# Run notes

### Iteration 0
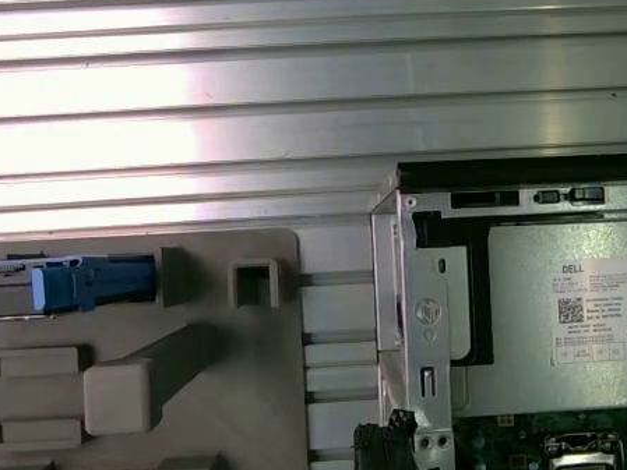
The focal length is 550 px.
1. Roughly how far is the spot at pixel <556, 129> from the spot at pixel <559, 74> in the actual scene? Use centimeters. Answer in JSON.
{"result_cm": 3.9}
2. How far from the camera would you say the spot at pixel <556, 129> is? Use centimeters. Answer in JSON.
{"result_cm": 37.5}
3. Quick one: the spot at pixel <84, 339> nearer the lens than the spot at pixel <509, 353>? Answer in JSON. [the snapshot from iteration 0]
{"result": false}
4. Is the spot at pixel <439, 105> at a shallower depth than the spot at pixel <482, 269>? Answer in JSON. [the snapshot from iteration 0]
{"result": false}

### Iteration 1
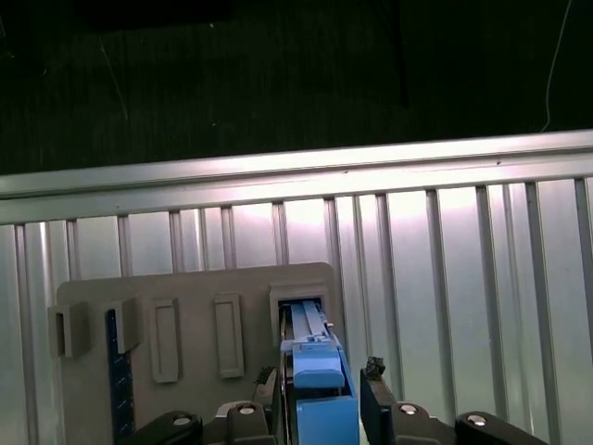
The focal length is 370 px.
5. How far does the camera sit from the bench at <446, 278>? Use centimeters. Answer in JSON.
{"result_cm": 28.2}

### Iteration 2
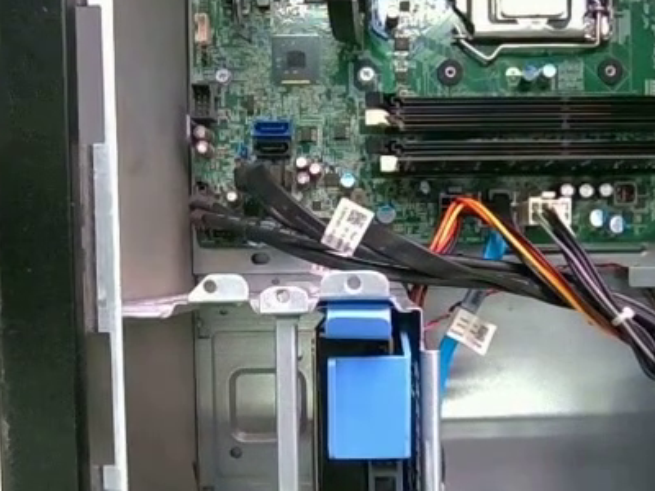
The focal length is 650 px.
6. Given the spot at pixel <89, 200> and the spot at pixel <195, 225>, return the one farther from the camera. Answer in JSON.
{"result": "spot at pixel <195, 225>"}
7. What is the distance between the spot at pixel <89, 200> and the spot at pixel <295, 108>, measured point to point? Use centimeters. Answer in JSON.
{"result_cm": 16.5}
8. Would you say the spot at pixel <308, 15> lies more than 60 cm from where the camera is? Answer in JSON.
{"result": false}
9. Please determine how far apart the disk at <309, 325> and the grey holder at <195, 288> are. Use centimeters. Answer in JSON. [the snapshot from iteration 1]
{"result_cm": 11.9}
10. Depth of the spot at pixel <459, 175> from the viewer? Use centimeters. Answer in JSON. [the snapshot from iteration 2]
{"result_cm": 29.4}
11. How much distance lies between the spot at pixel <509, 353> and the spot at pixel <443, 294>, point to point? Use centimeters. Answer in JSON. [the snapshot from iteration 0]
{"result_cm": 4.0}
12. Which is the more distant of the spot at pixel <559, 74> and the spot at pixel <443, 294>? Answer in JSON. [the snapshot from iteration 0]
{"result": "spot at pixel <559, 74>"}
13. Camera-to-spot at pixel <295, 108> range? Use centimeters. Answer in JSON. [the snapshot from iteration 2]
{"result_cm": 30.7}
